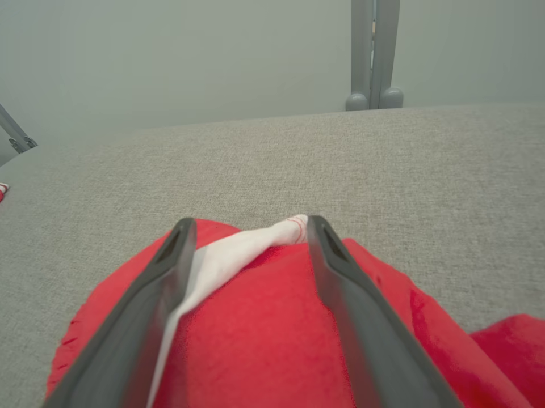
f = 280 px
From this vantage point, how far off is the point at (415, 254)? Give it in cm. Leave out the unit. 16.1
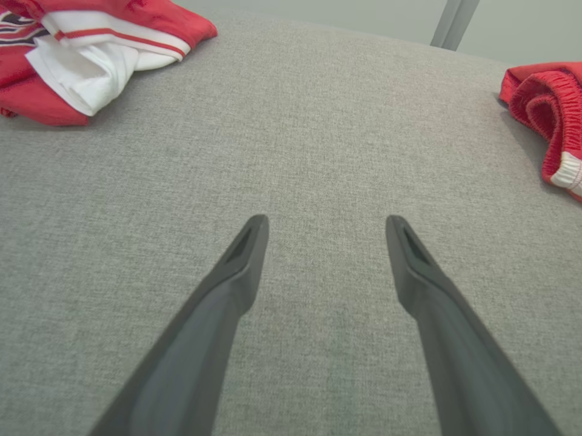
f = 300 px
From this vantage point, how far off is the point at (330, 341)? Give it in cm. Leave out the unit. 13.7
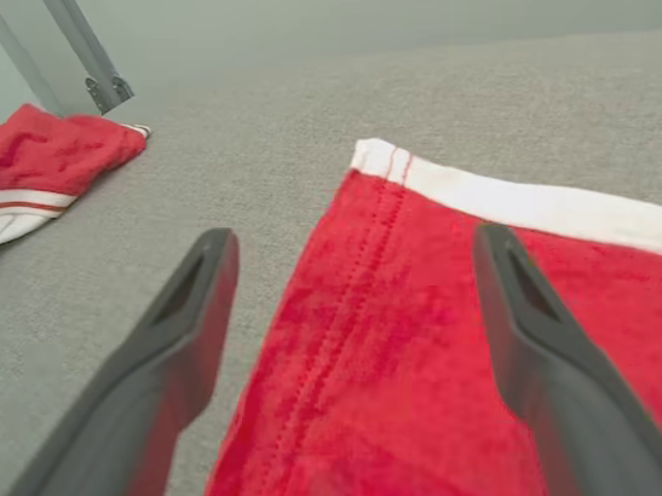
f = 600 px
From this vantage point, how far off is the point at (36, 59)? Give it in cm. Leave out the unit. 98.1
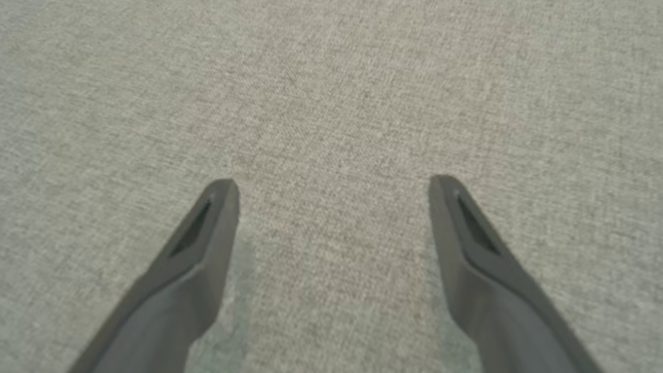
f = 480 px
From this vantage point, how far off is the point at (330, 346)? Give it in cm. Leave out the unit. 10.4
